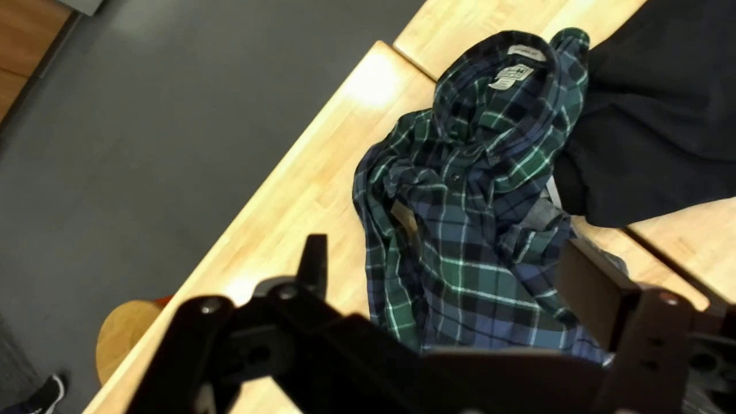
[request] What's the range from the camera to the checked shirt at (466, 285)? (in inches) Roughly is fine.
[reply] 19
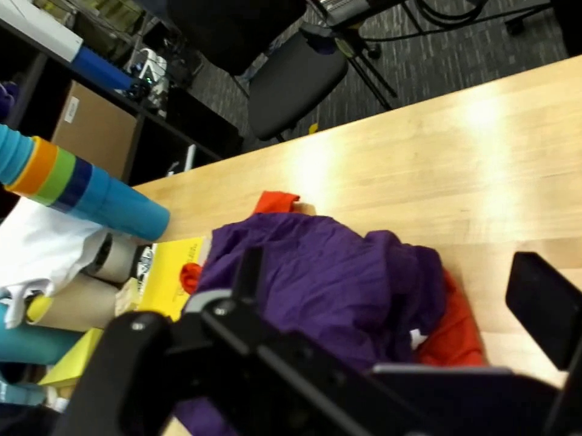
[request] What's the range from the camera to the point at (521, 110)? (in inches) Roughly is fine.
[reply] 17
